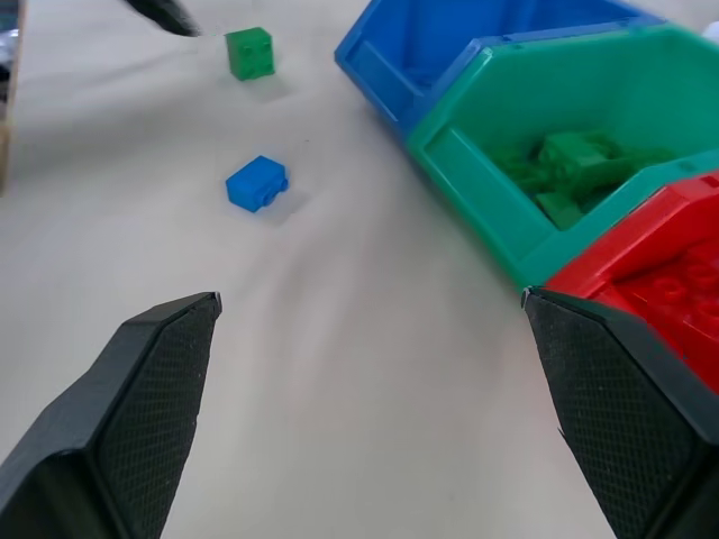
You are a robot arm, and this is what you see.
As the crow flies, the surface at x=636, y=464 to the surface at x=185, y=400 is 7.4 centimeters.
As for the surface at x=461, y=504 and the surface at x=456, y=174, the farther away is the surface at x=456, y=174.
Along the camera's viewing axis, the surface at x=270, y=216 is 26.1 centimeters out.
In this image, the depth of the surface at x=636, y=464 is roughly 6.5 centimeters.
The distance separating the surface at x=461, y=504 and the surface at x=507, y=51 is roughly 21.7 centimeters.
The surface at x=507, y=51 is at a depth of 23.2 centimeters.
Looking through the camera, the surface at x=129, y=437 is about 6.1 centimeters away.
